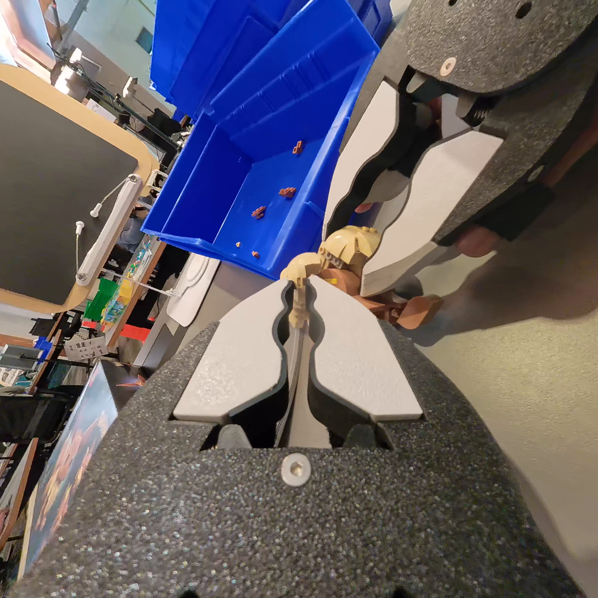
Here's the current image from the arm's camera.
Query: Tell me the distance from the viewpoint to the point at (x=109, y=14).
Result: 194.2 inches
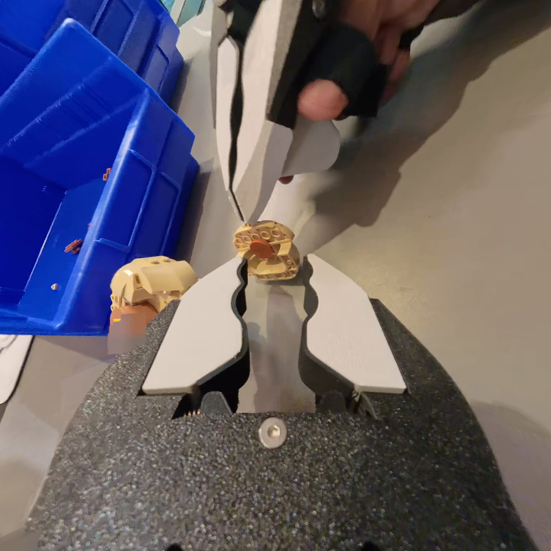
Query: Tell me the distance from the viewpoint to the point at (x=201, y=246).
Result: 8.8 inches
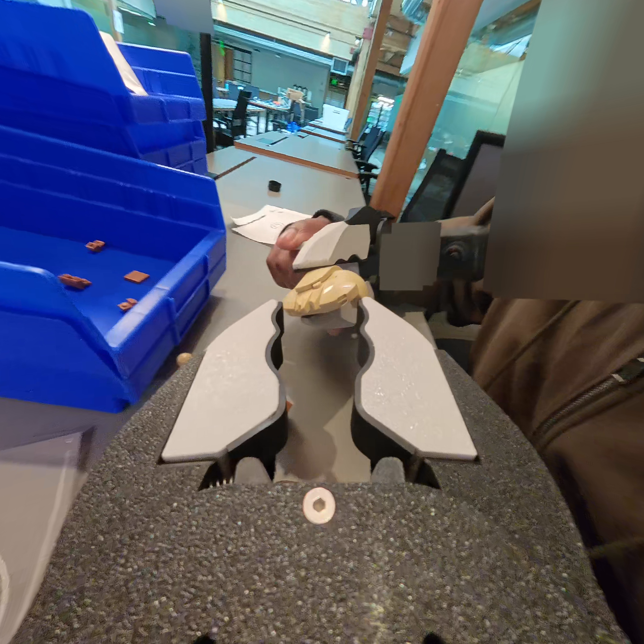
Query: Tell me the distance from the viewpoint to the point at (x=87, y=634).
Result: 1.4 inches
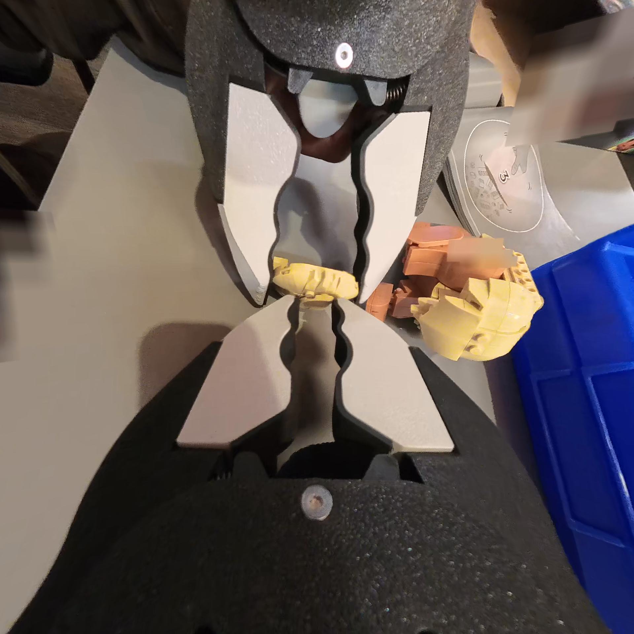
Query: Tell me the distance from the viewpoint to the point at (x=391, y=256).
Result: 5.4 inches
